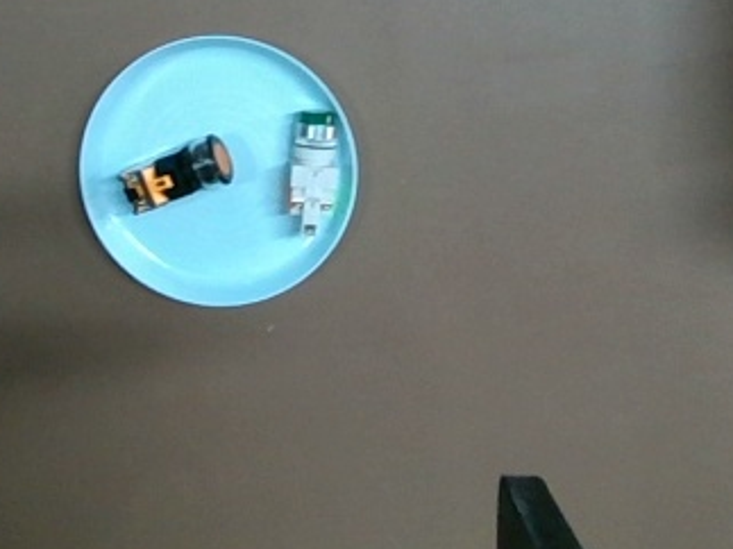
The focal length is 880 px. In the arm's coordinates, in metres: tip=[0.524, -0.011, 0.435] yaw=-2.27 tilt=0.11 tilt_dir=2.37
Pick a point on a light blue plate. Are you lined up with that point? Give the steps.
Light blue plate: at (218, 248)
Spot straight below the gripper: (289, 126)
Offset right in the picture ≈ -0.050 m
Offset up in the picture ≈ -0.083 m
Picture right, in the arm's axes = (cos(yaw), sin(yaw)) = (cos(-2.27), sin(-2.27)) = (-0.644, -0.765)
Picture up, in the arm's axes = (-sin(yaw), cos(yaw)) = (0.765, -0.644)
Move = offset right · picture right + offset up · picture up = -0.050 · (-0.644, -0.765) + (-0.083) · (0.765, -0.644) = (-0.031, 0.092) m
New position = tip + move = (0.524, -0.011) + (-0.031, 0.092) = (0.493, 0.081) m
Distance to move = √((-0.031)² + 0.092²) = 0.097 m
Lined up (within 0.02 m)? 0.097 ≥ 0.02, so no
